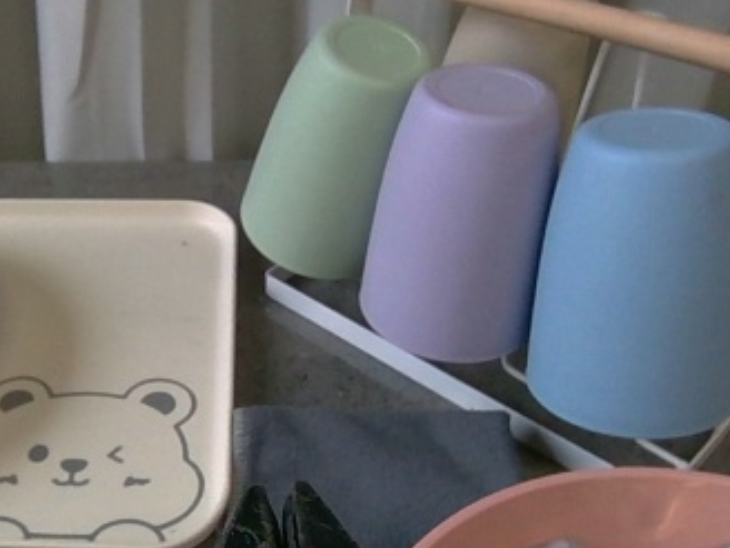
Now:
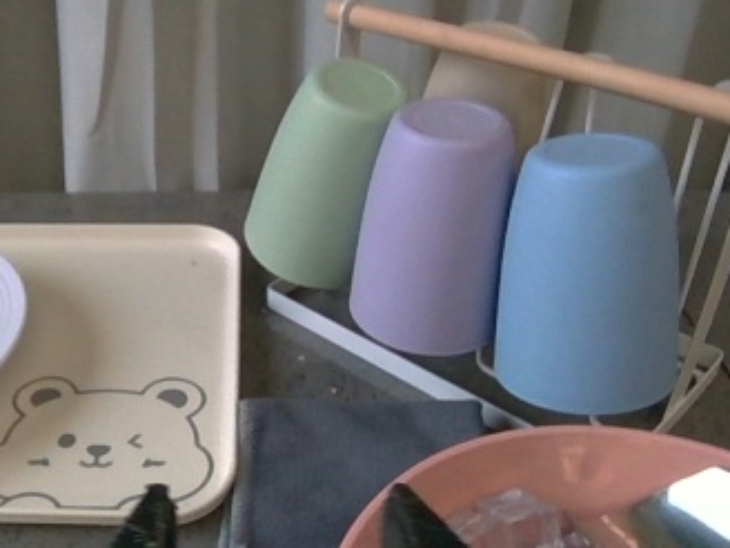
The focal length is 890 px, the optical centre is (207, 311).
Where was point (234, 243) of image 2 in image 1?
[229, 222]
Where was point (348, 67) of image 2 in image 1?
[361, 27]
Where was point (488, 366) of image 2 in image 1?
[517, 370]
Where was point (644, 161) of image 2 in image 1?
[721, 145]
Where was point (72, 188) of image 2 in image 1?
[52, 156]
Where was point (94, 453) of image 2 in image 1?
[69, 469]
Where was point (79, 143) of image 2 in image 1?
[59, 108]
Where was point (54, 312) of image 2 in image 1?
[27, 301]
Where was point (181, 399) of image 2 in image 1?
[168, 404]
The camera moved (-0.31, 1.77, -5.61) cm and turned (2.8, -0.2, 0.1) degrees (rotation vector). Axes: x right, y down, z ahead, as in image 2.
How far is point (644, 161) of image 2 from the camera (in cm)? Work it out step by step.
Match in image 1: (721, 145)
Lens distortion: small
Corrected for the turn = (721, 145) rotated by (-2.8, 0.2, -0.1) degrees = (721, 188)
Disparity in x = 721 - 644 = 77 px
Pixels from centre = 721 - 207 = 514 px
Depth = (focal length * move right - pixels from centre * move ahead) / disparity = (890 * (-0.31) - 514 * (-5.61)) / 77 = (-275.9 - (-2883.54)) / 77 = 2607.64 / 77 = 33.9 cm
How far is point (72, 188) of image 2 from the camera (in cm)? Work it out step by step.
Match in image 1: (52, 156)
Lens distortion: small
Corrected for the turn = (52, 156) rotated by (-2.8, 0.2, -0.1) degrees = (56, 201)
Disparity in x = 56 - 72 = -16 px
Pixels from centre = 56 - 207 = -151 px
Depth = (focal length * move right - pixels from centre * move ahead) / disparity = (890 * (-0.31) - (-151) * (-5.61)) / (-16) = (-275.9 - 847.11) / (-16) = -1123.01 / (-16) = 70.2 cm
